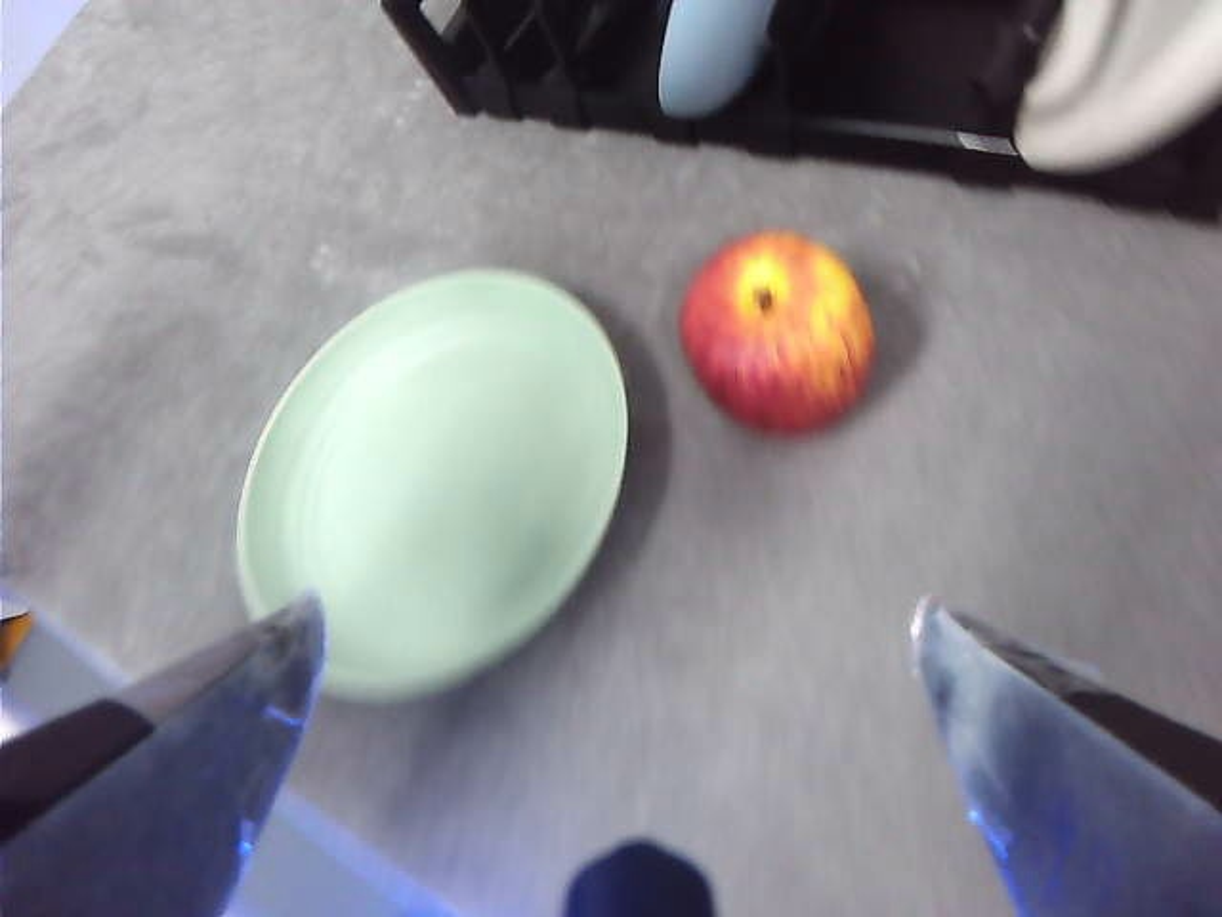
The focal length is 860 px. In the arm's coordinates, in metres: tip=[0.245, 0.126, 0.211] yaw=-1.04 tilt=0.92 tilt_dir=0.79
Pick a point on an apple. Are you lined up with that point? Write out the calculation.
Apple: at (774, 323)
Spot straight below the gripper: (804, 799)
Error right in the image: about 0.014 m (measured parallel to the ground, though from here the point appears left of the landing spot)
Error up in the image: about 0.152 m
Image right, in the arm's axes = (cos(yaw), sin(yaw)) = (cos(-1.04), sin(-1.04)) = (0.506, -0.862)
Image up, in the arm's axes = (-sin(yaw), cos(yaw)) = (0.862, 0.506)
Move = error right * image right + error up * image up = 0.014 * (0.506, -0.862) + 0.152 * (0.862, 0.506) = (0.138, 0.065) m
Goal = tip + move = (0.245, 0.126) + (0.138, 0.065) = (0.383, 0.191) m
Length of the move = sqrt(0.138^2 + 0.065^2) = 0.153 m
Lined up (within 0.02 m)? 0.153 >= 0.02, so no
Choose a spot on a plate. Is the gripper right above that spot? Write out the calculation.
Plate: at (434, 476)
Spot straight below the gripper: (804, 799)
Error right in the image: about -0.163 m
Error up in the image: about 0.151 m
Image right, in the arm's axes = (cos(yaw), sin(yaw)) = (cos(-1.04), sin(-1.04)) = (0.506, -0.862)
Image up, in the arm's axes = (-sin(yaw), cos(yaw)) = (0.862, 0.506)
Move = error right * image right + error up * image up = -0.163 * (0.506, -0.862) + 0.151 * (0.862, 0.506) = (0.048, 0.217) m
Goal = tip + move = (0.245, 0.126) + (0.048, 0.217) = (0.293, 0.343) m
Length of the move = sqrt(0.048^2 + 0.217^2) = 0.222 m
Lined up (within 0.02 m)? 0.222 >= 0.02, so no
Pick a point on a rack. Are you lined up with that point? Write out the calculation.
Rack: at (909, 85)
Spot straight below the gripper: (804, 799)
Error right in the image: about 0.082 m
Error up in the image: about 0.307 m
Image right, in the arm's axes = (cos(yaw), sin(yaw)) = (cos(-1.04), sin(-1.04)) = (0.506, -0.862)
Image up, in the arm's axes = (-sin(yaw), cos(yaw)) = (0.862, 0.506)
Move = error right * image right + error up * image up = 0.082 * (0.506, -0.862) + 0.307 * (0.862, 0.506) = (0.306, 0.085) m
Goal = tip + move = (0.245, 0.126) + (0.306, 0.085) = (0.551, 0.211) m
Length of the move = sqrt(0.306^2 + 0.085^2) = 0.318 m
Lined up (within 0.02 m)? 0.318 >= 0.02, so no
